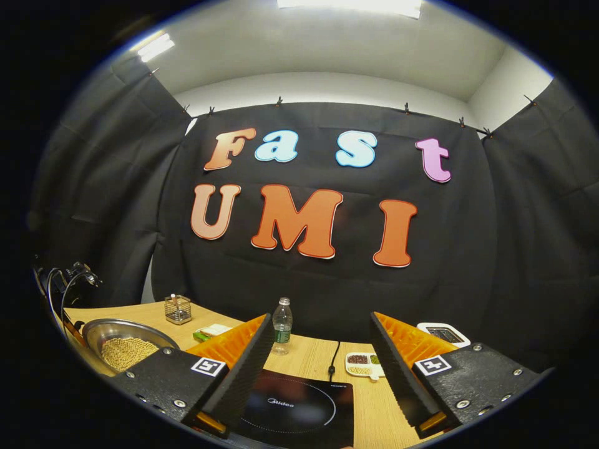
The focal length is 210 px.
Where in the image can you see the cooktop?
[294, 408]

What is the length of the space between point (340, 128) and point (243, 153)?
488 mm

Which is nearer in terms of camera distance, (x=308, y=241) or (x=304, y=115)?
(x=308, y=241)

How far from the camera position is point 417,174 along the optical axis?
2.347 ft

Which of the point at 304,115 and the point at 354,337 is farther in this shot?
the point at 304,115

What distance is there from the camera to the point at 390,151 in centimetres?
75.7

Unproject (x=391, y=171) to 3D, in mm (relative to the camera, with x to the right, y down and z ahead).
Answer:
(376, -252, 736)

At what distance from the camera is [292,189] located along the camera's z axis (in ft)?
2.645

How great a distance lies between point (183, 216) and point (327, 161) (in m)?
0.776

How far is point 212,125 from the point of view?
103.1cm

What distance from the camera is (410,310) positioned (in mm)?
650

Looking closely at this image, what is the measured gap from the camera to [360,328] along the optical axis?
2.262ft

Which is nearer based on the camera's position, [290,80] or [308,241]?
[308,241]

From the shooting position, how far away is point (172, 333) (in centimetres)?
46.6

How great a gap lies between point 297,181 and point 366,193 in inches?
11.34

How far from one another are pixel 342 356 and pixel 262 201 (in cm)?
74.5

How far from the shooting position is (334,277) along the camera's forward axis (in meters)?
0.748

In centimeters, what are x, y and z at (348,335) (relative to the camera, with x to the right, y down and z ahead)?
(19.2, 53.2, 69.5)
